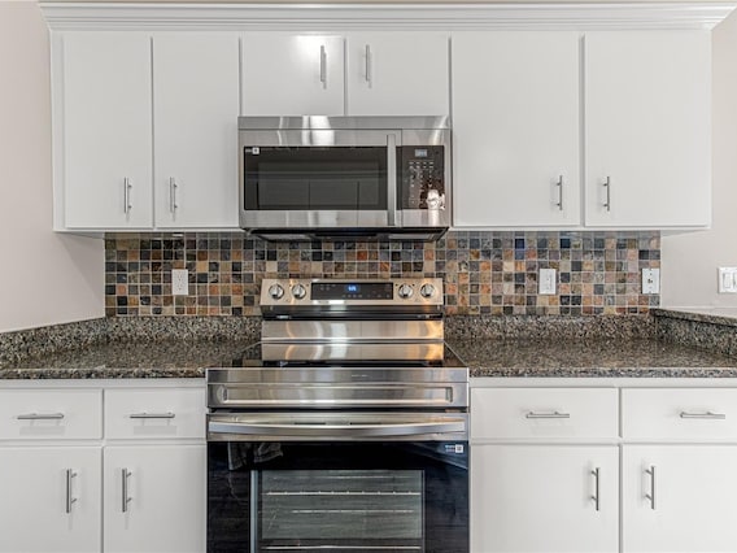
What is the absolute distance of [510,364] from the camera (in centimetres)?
161

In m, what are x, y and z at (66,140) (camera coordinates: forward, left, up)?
(1.88, 1.13, 0.51)

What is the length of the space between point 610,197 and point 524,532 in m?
1.22

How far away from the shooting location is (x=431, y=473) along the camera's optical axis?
1.48 m

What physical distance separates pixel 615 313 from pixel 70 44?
247 centimetres

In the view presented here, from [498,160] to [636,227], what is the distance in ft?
1.90

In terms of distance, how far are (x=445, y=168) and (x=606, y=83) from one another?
2.32 ft

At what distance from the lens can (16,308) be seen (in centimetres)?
173

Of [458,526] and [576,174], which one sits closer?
[458,526]

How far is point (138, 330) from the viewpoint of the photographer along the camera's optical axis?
2193mm

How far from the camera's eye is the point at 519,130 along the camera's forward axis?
6.01 feet

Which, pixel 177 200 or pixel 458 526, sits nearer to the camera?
pixel 458 526

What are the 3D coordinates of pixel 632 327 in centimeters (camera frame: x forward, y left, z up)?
(213, -117, -23)

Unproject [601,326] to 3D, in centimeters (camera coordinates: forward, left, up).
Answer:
(213, -103, -22)

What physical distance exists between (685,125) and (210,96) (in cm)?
179

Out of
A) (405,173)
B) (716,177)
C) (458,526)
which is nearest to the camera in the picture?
(458,526)

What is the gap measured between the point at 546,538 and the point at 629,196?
48.9 inches

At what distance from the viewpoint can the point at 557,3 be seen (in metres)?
1.78

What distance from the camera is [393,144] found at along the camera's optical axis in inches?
69.5

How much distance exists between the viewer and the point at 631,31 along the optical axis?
1815 millimetres

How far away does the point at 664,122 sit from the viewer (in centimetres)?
180

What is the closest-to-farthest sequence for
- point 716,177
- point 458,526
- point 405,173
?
point 458,526 → point 405,173 → point 716,177

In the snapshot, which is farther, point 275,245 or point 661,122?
point 275,245
